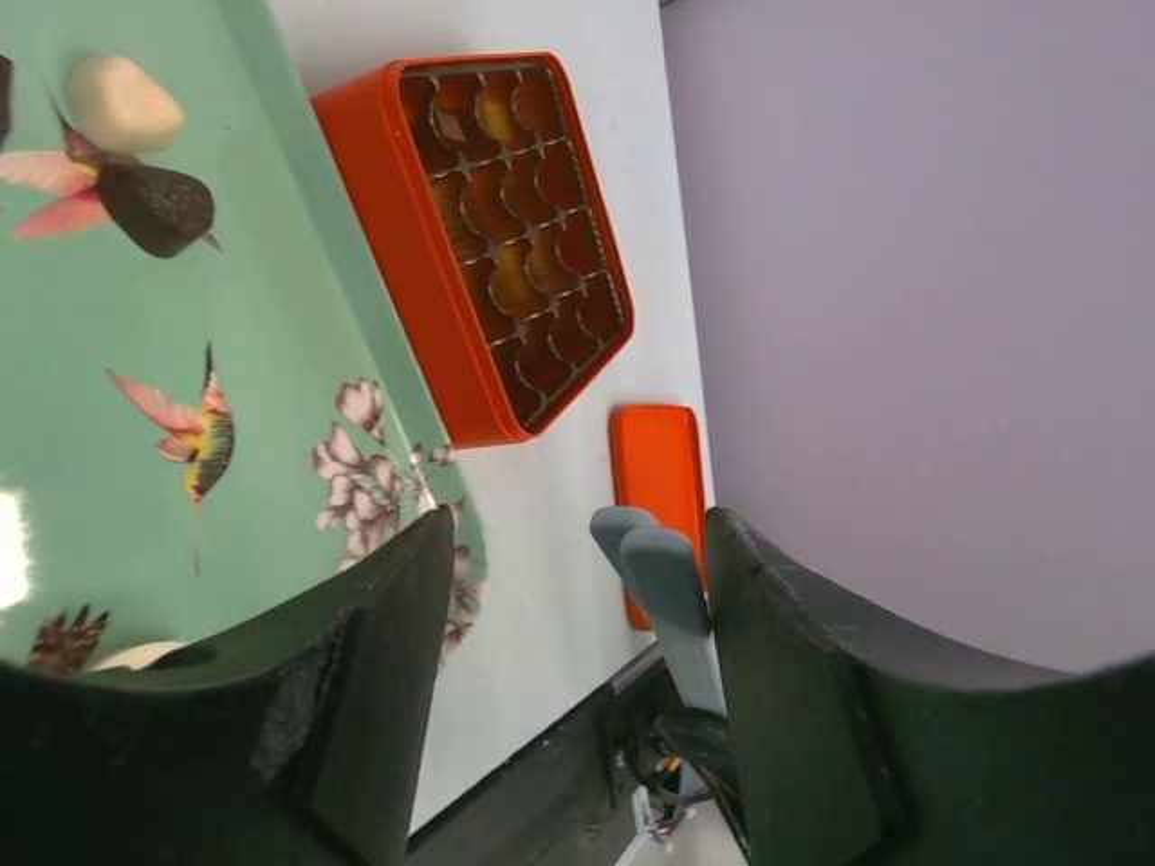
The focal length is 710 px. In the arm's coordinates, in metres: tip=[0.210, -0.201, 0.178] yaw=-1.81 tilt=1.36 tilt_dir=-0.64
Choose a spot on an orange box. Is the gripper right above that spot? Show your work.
Orange box: pixel (462, 152)
Going straight down, the gripper lands at: (574, 521)
Offset right in the picture ≈ 0.111 m (measured parallel to the ground, though from here the point appears left of the landing spot)
Offset up in the picture ≈ 0.203 m
Picture right, in the arm's axes = (cos(yaw), sin(yaw)) = (cos(-1.81), sin(-1.81)) = (-0.237, -0.972)
Picture up, in the arm's axes = (-sin(yaw), cos(yaw)) = (0.972, -0.237)
Move = offset right × picture right + offset up × picture up = 0.111 × (-0.237, -0.972) + 0.203 × (0.972, -0.237) = (0.171, -0.156) m
New position = tip + move = (0.210, -0.201) + (0.171, -0.156) = (0.381, -0.357) m
Distance to move = √(0.171² + (-0.156)²) = 0.231 m
Lined up (within 0.02 m)? 0.231 ≥ 0.02, so no
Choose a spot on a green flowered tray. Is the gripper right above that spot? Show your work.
Green flowered tray: pixel (255, 356)
Going straight down, the gripper lands at: (574, 521)
Offset right in the picture ≈ 0.037 m (measured parallel to the ground, though from here the point appears left of the landing spot)
Offset up in the picture ≈ 0.079 m
Picture right, in the arm's axes = (cos(yaw), sin(yaw)) = (cos(-1.81), sin(-1.81)) = (-0.237, -0.972)
Picture up, in the arm's axes = (-sin(yaw), cos(yaw)) = (0.972, -0.237)
Move = offset right × picture right + offset up × picture up = 0.037 × (-0.237, -0.972) + 0.079 × (0.972, -0.237) = (0.068, -0.055) m
New position = tip + move = (0.210, -0.201) + (0.068, -0.055) = (0.278, -0.256) m
Distance to move = √(0.068² + (-0.055)²) = 0.087 m
Lined up (within 0.02 m)? 0.087 ≥ 0.02, so no
